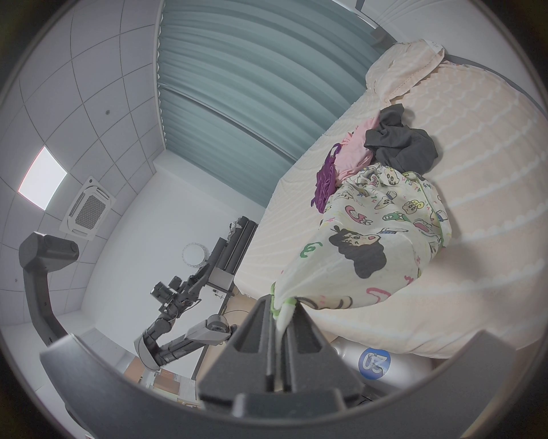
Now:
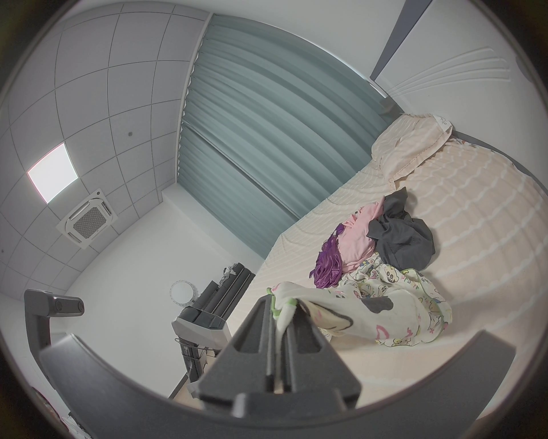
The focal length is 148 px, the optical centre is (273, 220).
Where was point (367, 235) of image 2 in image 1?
[364, 145]
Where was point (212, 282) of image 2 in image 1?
[220, 239]
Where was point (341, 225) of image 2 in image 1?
[337, 145]
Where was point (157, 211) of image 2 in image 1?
[153, 182]
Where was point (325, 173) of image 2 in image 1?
[319, 109]
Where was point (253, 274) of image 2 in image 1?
[258, 224]
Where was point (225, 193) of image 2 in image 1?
[217, 147]
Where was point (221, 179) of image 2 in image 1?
[211, 133]
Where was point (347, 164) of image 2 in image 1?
[341, 98]
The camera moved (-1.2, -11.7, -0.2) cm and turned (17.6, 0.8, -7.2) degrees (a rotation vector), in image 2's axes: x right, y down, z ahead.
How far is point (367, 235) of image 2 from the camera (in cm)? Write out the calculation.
Same point in image 1: (364, 145)
Lens distortion: too large to triangulate
Depth ≈ 42.7 cm
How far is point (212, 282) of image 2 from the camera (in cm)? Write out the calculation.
Same point in image 1: (220, 239)
Lens distortion: too large to triangulate
Depth ≈ 255.2 cm
